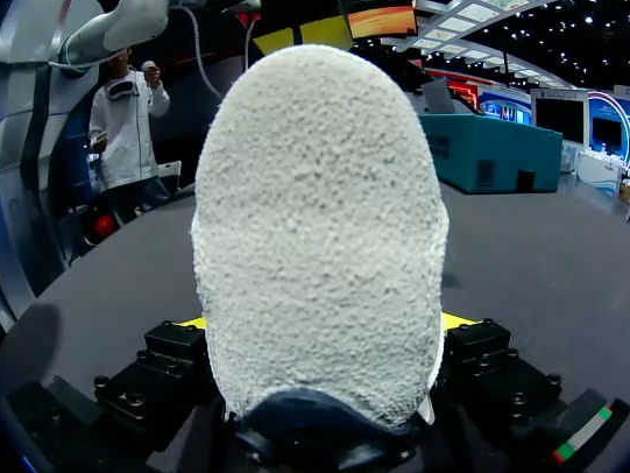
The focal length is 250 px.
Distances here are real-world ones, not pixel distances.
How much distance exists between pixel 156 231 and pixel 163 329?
30.4 centimetres

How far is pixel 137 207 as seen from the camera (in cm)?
117.5

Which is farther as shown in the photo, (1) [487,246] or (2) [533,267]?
(1) [487,246]

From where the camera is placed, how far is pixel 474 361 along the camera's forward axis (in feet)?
0.193

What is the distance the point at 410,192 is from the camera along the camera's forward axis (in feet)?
0.170

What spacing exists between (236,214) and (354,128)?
1.27 inches

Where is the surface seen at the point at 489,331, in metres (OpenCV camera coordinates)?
(0.061, 0.035, 0.067)

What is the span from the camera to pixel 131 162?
1070mm

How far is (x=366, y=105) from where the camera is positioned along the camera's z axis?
49mm

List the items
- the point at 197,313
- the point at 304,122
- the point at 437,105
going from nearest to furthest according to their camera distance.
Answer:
the point at 304,122 < the point at 197,313 < the point at 437,105

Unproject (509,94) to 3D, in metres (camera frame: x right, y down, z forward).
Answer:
(5.128, -3.692, 4.199)

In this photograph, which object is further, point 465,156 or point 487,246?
point 465,156

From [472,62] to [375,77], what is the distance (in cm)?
729.1

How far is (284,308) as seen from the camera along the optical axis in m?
0.052

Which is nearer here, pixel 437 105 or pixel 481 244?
pixel 481 244

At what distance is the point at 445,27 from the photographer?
3.616m

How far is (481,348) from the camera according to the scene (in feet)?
0.202

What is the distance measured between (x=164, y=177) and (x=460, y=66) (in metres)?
6.722

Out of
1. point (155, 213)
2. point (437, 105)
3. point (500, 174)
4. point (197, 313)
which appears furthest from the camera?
point (437, 105)

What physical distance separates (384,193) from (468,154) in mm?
407

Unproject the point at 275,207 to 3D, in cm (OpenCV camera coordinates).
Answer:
(-0.8, -0.6, 5.2)

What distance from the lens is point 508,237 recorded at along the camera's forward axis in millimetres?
219

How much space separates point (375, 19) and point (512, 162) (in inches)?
221.51
